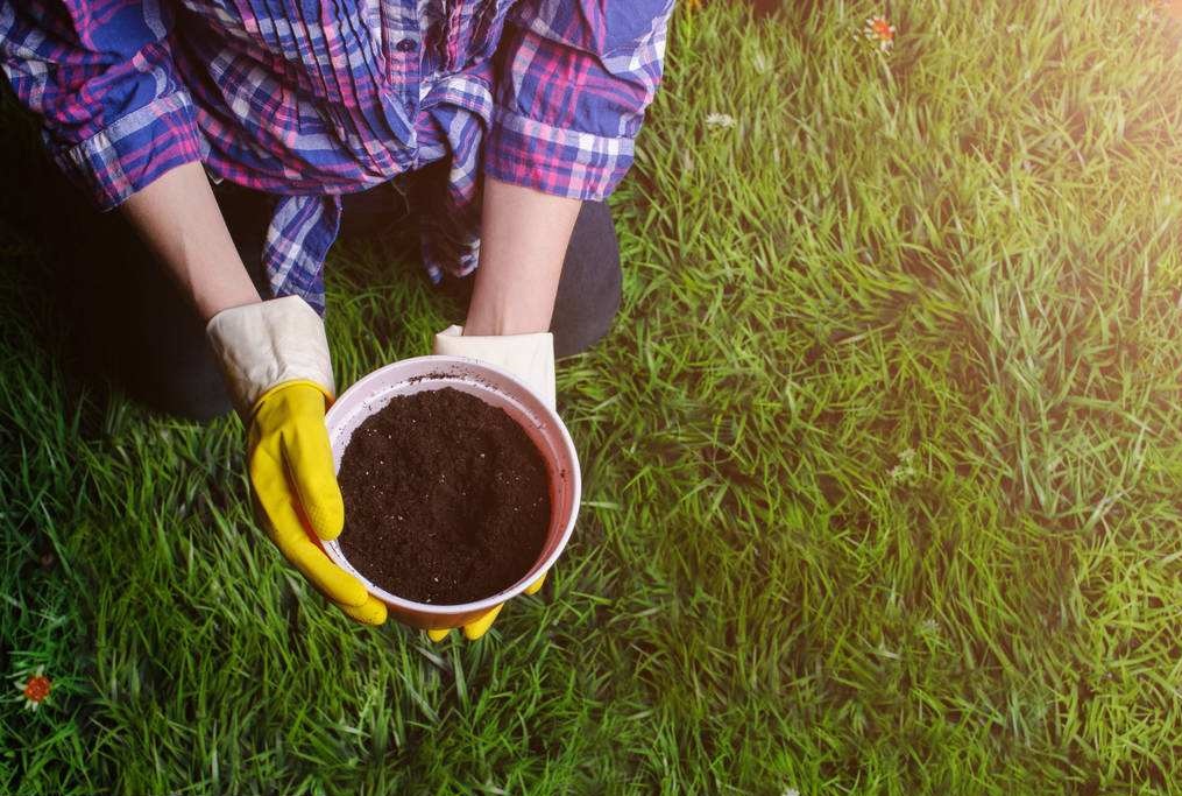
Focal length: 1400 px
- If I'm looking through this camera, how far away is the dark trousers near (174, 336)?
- 1.24 m
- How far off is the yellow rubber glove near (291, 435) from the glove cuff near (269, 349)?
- 0.09 m
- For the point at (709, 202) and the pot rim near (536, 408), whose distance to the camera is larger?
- the point at (709, 202)
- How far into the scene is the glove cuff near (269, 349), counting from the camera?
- 1.03 m
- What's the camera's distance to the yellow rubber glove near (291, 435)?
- 0.98 m
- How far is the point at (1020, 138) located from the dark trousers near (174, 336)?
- 0.89 m
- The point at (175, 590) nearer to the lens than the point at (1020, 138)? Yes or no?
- yes
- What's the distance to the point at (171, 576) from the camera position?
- 1.26 m
